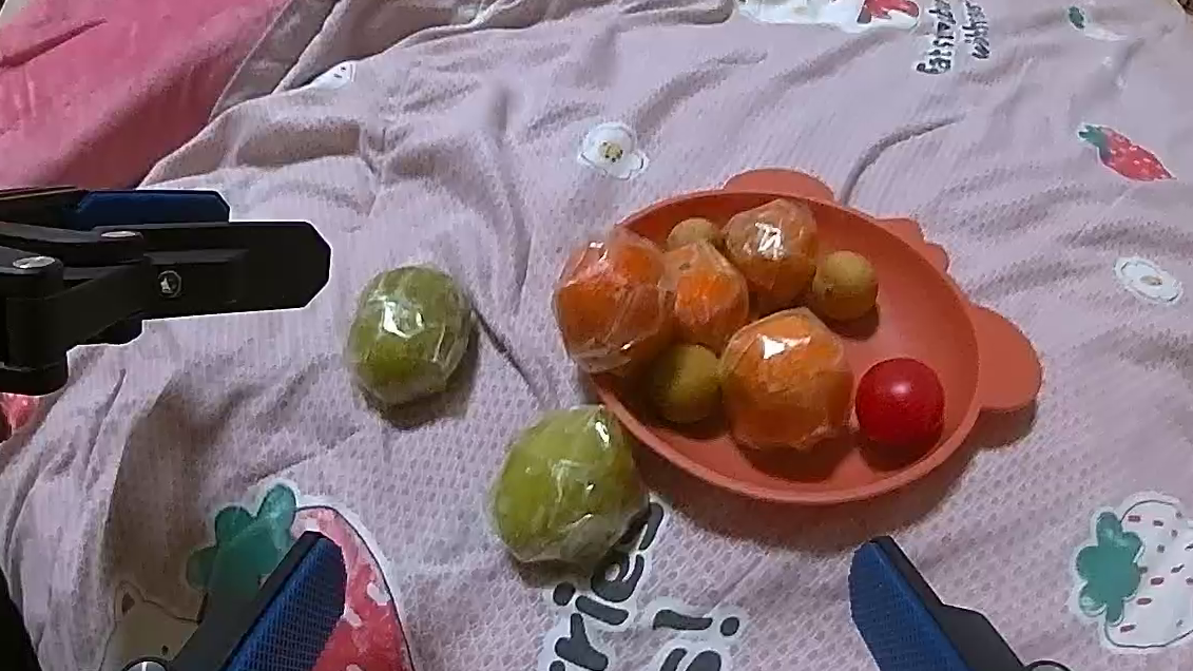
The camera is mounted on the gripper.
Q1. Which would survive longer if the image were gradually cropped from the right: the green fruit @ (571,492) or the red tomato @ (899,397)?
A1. the green fruit

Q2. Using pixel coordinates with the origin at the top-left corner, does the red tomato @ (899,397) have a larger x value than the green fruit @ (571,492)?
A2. yes

